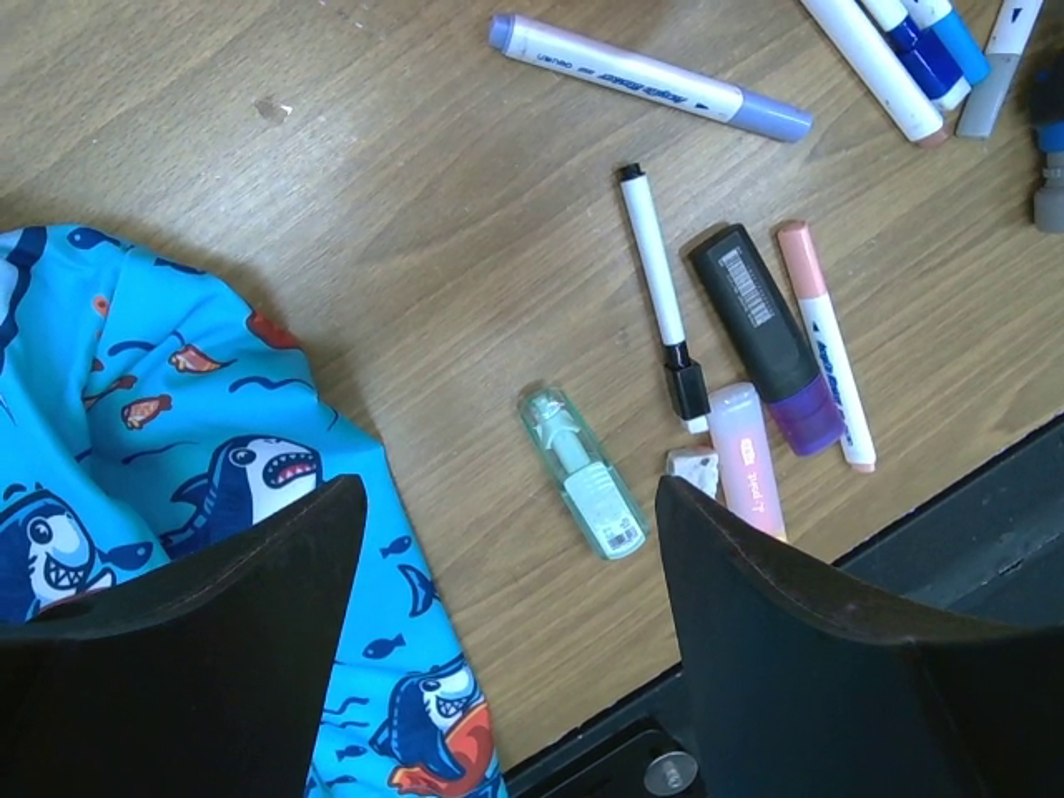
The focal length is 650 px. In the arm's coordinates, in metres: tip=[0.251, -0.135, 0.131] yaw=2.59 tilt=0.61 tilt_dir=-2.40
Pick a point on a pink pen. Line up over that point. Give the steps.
Pink pen: pixel (737, 423)
Going straight down, the gripper lands at: (464, 369)
Offset right in the image ≈ 0.115 m
Offset up in the image ≈ -0.026 m
Image right, in the arm's axes = (cos(yaw), sin(yaw)) = (cos(2.59), sin(2.59)) = (-0.852, 0.524)
Image up, in the arm's axes = (-sin(yaw), cos(yaw)) = (-0.524, -0.852)
Move = offset right · image right + offset up · image up = 0.115 · (-0.852, 0.524) + (-0.026) · (-0.524, -0.852) = (-0.084, 0.082) m
Target = tip + move = (0.251, -0.135) + (-0.084, 0.082) = (0.167, -0.053) m
Distance to move = √((-0.084)² + 0.082²) = 0.117 m
Lined up before moving (within 0.02 m)? 0.117 ≥ 0.02, so no
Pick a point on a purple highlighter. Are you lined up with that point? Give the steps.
Purple highlighter: pixel (762, 328)
Going straight down, the gripper lands at: (464, 369)
Offset right in the image ≈ 0.120 m
Offset up in the image ≈ 0.015 m
Image right, in the arm's axes = (cos(yaw), sin(yaw)) = (cos(2.59), sin(2.59)) = (-0.852, 0.524)
Image up, in the arm's axes = (-sin(yaw), cos(yaw)) = (-0.524, -0.852)
Move = offset right · image right + offset up · image up = 0.120 · (-0.852, 0.524) + 0.015 · (-0.524, -0.852) = (-0.110, 0.050) m
Target = tip + move = (0.251, -0.135) + (-0.110, 0.050) = (0.141, -0.085) m
Distance to move = √((-0.110)² + 0.050²) = 0.121 m
Lined up (within 0.02 m)? 0.121 ≥ 0.02, so no
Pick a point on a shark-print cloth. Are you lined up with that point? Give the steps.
Shark-print cloth: pixel (163, 416)
Going straight down, the gripper lands at: (464, 369)
Offset right in the image ≈ -0.099 m
Offset up in the image ≈ -0.001 m
Image right, in the arm's axes = (cos(yaw), sin(yaw)) = (cos(2.59), sin(2.59)) = (-0.852, 0.524)
Image up, in the arm's axes = (-sin(yaw), cos(yaw)) = (-0.524, -0.852)
Move = offset right · image right + offset up · image up = -0.099 · (-0.852, 0.524) + (-0.001) · (-0.524, -0.852) = (0.085, -0.051) m
Target = tip + move = (0.251, -0.135) + (0.085, -0.051) = (0.336, -0.186) m
Distance to move = √(0.085² + (-0.051)²) = 0.099 m
Lined up (within 0.02 m)? 0.099 ≥ 0.02, so no
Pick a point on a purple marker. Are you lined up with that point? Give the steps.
Purple marker: pixel (526, 40)
Going straight down, the gripper lands at: (464, 369)
Offset right in the image ≈ 0.023 m
Offset up in the image ≈ 0.115 m
Image right, in the arm's axes = (cos(yaw), sin(yaw)) = (cos(2.59), sin(2.59)) = (-0.852, 0.524)
Image up, in the arm's axes = (-sin(yaw), cos(yaw)) = (-0.524, -0.852)
Move = offset right · image right + offset up · image up = 0.023 · (-0.852, 0.524) + 0.115 · (-0.524, -0.852) = (-0.080, -0.086) m
Target = tip + move = (0.251, -0.135) + (-0.080, -0.086) = (0.171, -0.221) m
Distance to move = √((-0.080)² + (-0.086)²) = 0.117 m
Lined up (within 0.02 m)? 0.117 ≥ 0.02, so no
